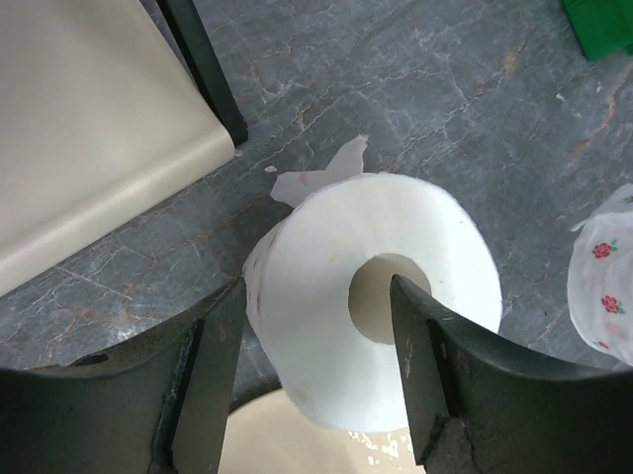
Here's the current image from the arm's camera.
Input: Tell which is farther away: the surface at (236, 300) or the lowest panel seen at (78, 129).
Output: I'd go with the lowest panel seen at (78, 129).
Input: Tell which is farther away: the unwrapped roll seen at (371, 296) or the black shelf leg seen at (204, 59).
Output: I'd go with the black shelf leg.
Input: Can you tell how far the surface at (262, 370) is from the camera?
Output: 25.8 cm or so.
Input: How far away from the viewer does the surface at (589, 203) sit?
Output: The camera is 33.9 cm from the surface at (589, 203).
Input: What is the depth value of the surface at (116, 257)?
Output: I'd estimate 24.0 cm.
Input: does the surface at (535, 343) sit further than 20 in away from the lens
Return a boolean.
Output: false
